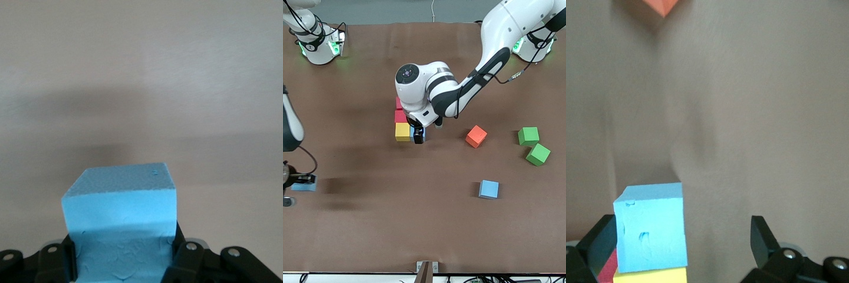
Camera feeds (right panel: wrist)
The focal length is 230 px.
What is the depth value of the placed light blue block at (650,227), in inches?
Maybe 6 in.
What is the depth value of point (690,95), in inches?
Maybe 10 in.
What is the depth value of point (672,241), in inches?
Maybe 7 in.
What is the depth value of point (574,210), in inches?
Maybe 9 in.
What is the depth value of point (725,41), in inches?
Maybe 10 in.
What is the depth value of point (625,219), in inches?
Maybe 6 in.
